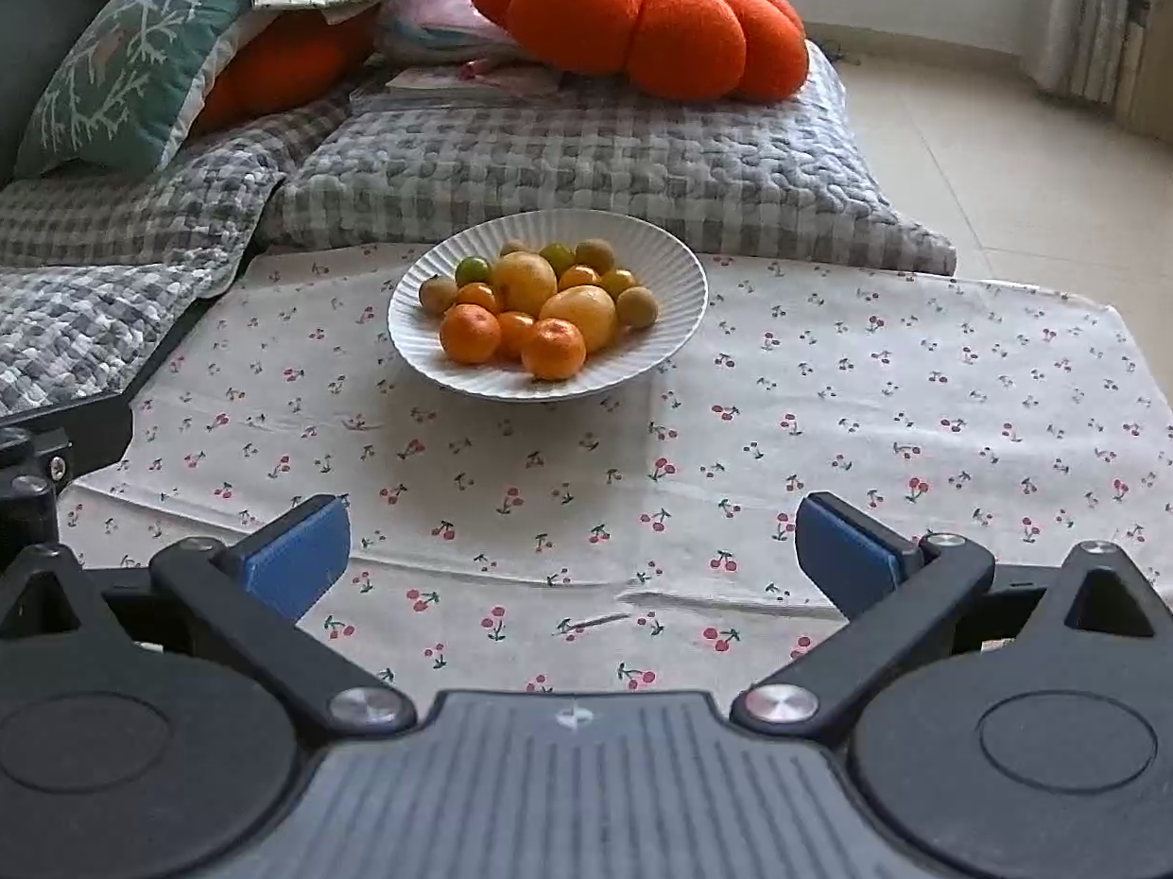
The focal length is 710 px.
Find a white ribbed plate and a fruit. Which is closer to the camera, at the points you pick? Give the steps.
White ribbed plate: at (664, 264), depth: about 49.5 cm
Fruit: at (554, 353), depth: about 40.8 cm
Depths: 40.8 < 49.5
Closer to the camera: fruit
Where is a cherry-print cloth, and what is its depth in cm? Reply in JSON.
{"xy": [606, 542], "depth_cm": 35.9}
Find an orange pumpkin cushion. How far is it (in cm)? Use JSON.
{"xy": [659, 12], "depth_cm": 59.2}
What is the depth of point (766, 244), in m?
0.548
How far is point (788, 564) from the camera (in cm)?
34.2
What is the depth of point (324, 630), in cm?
32.3
